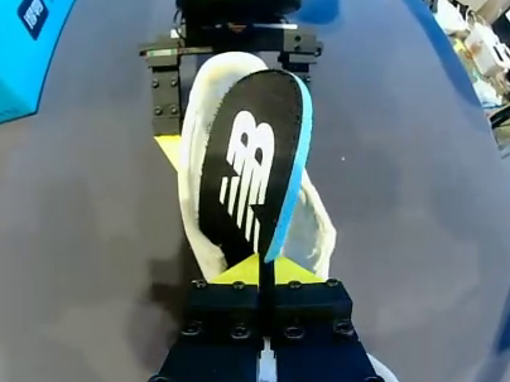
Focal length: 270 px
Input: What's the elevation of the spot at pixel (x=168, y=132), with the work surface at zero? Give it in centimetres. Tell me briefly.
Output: Measured up from the work surface, the spot at pixel (x=168, y=132) is at 5.8 cm.
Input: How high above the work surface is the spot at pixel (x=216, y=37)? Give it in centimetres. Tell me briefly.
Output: Measured up from the work surface, the spot at pixel (x=216, y=37) is at 9.5 cm.
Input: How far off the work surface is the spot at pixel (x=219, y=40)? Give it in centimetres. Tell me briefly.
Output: Measured up from the work surface, the spot at pixel (x=219, y=40) is at 9.4 cm.
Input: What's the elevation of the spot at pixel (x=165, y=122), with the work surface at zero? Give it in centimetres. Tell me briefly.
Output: The spot at pixel (x=165, y=122) is 6.1 cm above the work surface.
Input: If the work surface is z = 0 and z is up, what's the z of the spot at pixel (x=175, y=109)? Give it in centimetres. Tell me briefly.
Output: Relative to the work surface, the height of the spot at pixel (x=175, y=109) is 6.5 cm.
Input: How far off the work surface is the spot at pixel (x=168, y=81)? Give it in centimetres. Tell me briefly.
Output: The spot at pixel (x=168, y=81) is 7.4 cm above the work surface.
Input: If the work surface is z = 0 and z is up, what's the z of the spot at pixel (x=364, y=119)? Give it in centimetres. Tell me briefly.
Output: The spot at pixel (x=364, y=119) is 0.0 cm above the work surface.
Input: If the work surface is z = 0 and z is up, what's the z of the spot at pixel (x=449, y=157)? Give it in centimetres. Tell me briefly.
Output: The spot at pixel (x=449, y=157) is 0.0 cm above the work surface.
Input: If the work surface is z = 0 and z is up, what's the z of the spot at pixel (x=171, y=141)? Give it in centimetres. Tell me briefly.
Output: Measured up from the work surface, the spot at pixel (x=171, y=141) is at 5.2 cm.
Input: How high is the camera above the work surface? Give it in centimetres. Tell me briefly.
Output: The camera is 23.3 cm above the work surface.
